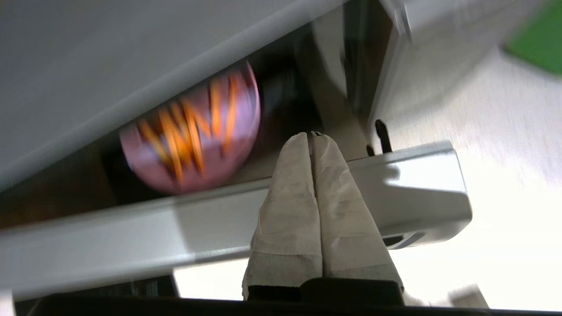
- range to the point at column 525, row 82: 35.4cm
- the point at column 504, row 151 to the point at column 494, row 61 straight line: 11.9cm
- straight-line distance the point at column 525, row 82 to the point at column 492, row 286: 26.1cm
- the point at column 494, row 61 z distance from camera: 36.3cm
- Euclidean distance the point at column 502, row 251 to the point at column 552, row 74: 23.1cm
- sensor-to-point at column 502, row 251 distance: 34.4cm
